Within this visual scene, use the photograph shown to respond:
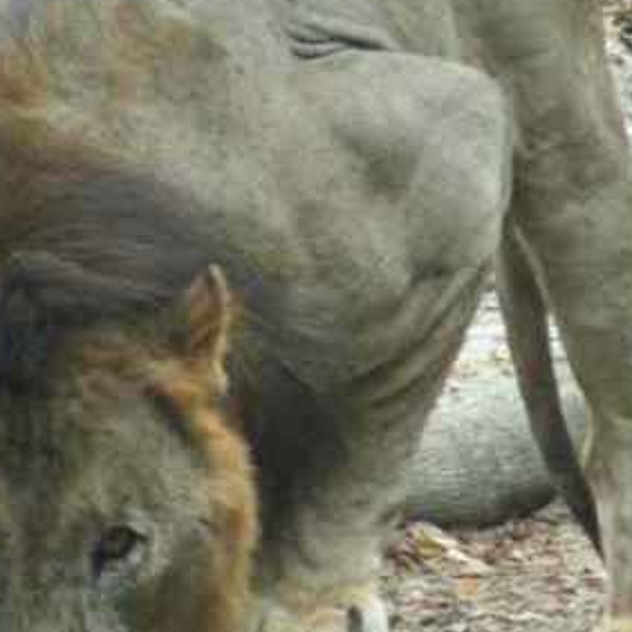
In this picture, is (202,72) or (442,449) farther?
(442,449)

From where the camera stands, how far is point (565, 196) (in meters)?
12.7

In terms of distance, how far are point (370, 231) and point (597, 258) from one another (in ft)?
8.77

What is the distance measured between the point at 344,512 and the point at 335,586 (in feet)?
0.72

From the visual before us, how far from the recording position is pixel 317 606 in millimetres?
9745

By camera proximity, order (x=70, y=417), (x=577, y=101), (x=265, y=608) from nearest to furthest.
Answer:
(x=70, y=417), (x=265, y=608), (x=577, y=101)

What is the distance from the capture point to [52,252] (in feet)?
27.5

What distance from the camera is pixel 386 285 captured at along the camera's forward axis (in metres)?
10.1

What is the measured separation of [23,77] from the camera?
9.18 meters

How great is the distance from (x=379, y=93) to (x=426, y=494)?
4170 mm

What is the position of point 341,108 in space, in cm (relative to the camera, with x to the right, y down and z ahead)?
(4, -34, 1033)

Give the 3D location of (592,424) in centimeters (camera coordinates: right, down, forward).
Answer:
(59, 23, 1323)

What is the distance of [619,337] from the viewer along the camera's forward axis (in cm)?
1296

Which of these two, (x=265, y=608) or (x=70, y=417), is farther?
(x=265, y=608)

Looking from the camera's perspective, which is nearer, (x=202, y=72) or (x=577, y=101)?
(x=202, y=72)

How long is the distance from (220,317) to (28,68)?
0.74m

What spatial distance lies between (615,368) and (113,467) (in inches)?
191

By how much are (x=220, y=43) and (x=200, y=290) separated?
1468 mm

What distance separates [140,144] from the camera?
30.4 ft

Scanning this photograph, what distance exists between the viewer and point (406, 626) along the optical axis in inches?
531

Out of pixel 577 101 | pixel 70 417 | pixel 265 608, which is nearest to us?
pixel 70 417

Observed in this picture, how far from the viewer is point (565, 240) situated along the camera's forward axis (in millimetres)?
12736

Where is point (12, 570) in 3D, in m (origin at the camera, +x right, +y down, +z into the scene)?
(-0.39, 0.33, 8.02)
